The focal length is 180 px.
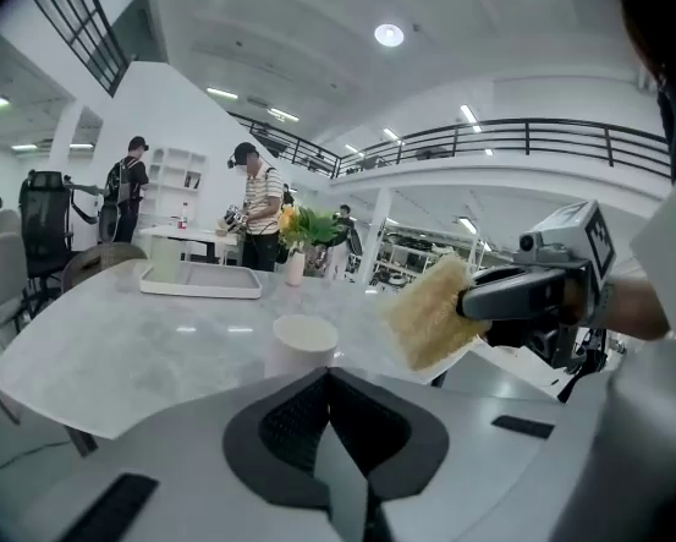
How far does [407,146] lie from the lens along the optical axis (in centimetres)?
357.6

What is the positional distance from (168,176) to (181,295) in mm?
3412

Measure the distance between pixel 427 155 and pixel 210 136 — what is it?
13.340ft

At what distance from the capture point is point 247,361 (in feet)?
0.810

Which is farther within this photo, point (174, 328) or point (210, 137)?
point (210, 137)

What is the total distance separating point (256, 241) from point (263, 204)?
1.057ft

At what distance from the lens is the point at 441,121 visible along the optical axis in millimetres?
2908

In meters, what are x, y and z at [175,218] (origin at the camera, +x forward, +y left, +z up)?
(2.370, 2.663, 0.901)

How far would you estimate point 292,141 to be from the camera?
4522mm

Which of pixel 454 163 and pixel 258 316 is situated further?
pixel 454 163

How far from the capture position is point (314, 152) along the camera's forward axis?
482.0 centimetres

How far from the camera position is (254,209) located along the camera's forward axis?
1.480m

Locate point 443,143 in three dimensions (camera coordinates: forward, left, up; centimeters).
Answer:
(285.1, -198.3, 238.1)

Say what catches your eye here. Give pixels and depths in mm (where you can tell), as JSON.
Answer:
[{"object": "cup", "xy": [301, 341]}, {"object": "sponge", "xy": [432, 312], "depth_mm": 148}]

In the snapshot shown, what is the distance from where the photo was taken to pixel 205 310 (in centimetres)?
33.7

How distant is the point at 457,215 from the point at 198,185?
5.439 m

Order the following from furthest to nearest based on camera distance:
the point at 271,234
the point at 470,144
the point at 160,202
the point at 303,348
1. the point at 470,144
2. the point at 160,202
3. the point at 271,234
4. the point at 303,348

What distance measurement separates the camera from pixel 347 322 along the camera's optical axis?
0.492 m
